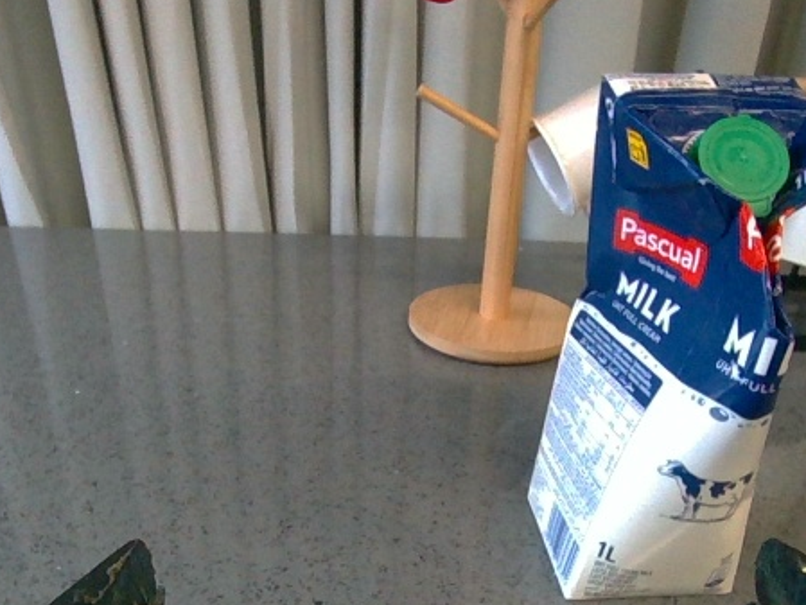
In actual dimensions, is the milk carton at (679, 340) or the round green cap at (744, 155) shorter in length?
round green cap
Which way, right or left, should the round green cap at (744, 155) be shifted to be centred horizontally in the image?
left
The milk carton at (679, 340) doesn't move. Which direction in the frame, up or down, does the round green cap at (744, 155) have to travel to reach it?
down
Horizontally speaking, does the milk carton at (679, 340) need to move left or right to be in the middle of the image?
left
